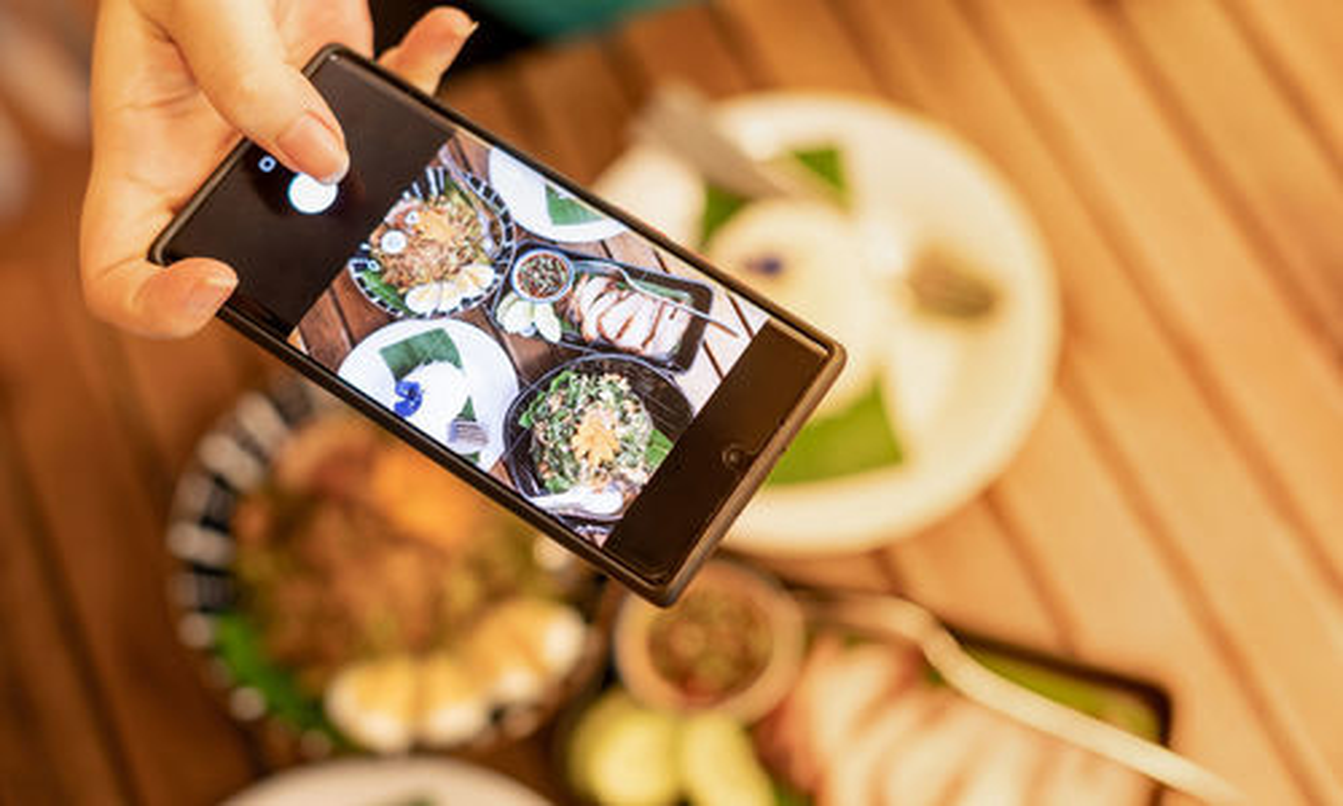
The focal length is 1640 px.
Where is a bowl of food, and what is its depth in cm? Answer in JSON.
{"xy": [369, 587], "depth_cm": 68.6}
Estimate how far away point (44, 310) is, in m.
0.793
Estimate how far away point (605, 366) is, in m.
0.529
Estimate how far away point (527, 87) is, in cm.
80.8
